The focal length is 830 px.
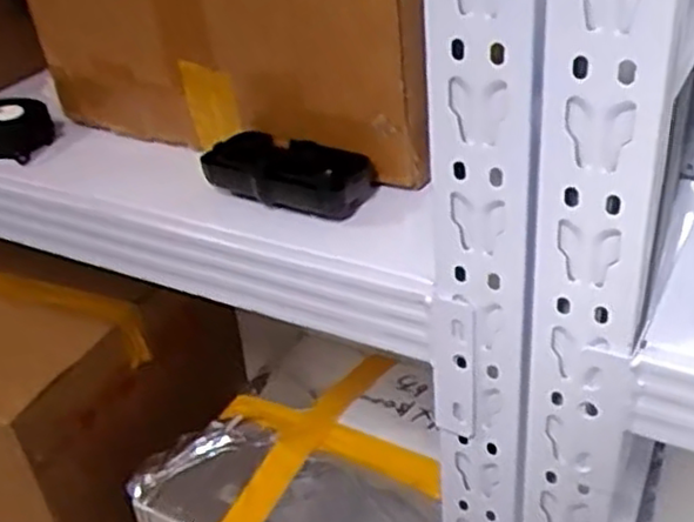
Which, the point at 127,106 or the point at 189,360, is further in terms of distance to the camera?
the point at 189,360

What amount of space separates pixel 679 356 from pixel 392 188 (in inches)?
8.44

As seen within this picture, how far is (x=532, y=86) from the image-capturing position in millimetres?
350

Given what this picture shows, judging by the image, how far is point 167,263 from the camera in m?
0.531

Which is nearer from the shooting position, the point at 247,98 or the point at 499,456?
the point at 499,456

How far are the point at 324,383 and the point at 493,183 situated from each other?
708mm

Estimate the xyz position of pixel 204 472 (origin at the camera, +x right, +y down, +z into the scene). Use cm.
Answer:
(-15.8, 23.5, 92.8)

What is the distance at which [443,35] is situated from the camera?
361 mm

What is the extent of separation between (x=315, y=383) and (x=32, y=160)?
0.537 meters

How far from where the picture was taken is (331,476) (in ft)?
2.906

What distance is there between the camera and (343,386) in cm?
103.4

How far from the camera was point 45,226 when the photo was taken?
0.585m

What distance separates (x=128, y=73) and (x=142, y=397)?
51.1 centimetres

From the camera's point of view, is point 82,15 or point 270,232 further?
point 82,15

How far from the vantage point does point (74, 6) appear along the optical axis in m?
0.657

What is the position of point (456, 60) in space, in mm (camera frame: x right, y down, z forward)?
(48, -89, 363)

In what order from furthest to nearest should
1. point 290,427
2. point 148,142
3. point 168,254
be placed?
point 290,427, point 148,142, point 168,254

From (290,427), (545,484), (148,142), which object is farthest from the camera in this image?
(290,427)

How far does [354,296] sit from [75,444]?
1.907 ft

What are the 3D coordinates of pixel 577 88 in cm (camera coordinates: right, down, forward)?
(9.5, -7.1, 33.8)

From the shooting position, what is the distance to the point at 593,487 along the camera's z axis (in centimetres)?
44.7

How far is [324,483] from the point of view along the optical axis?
881 mm

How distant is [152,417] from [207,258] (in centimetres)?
53.6
